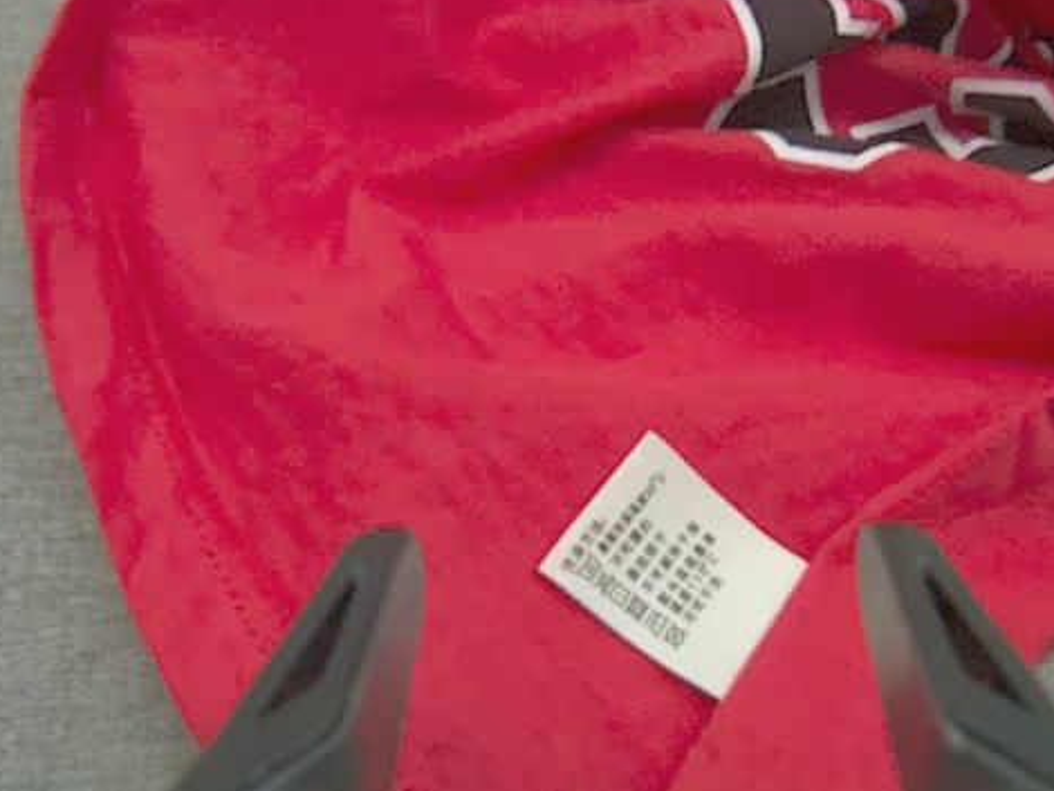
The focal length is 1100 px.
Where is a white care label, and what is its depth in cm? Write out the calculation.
Position in the image: (673, 565)
Opposite edges: (593, 500), (763, 638)
Apparent span = sqrt((763 - 593)^2 + (638 - 500)^2) = 219 px
Physical span: about 3.1 cm
Distance from the camera = focal length * physical span / apparent span = 1100 * 3.1 / 219 = 15.6 cm
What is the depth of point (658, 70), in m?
0.202
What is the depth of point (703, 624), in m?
0.156
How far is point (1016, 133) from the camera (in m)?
0.221
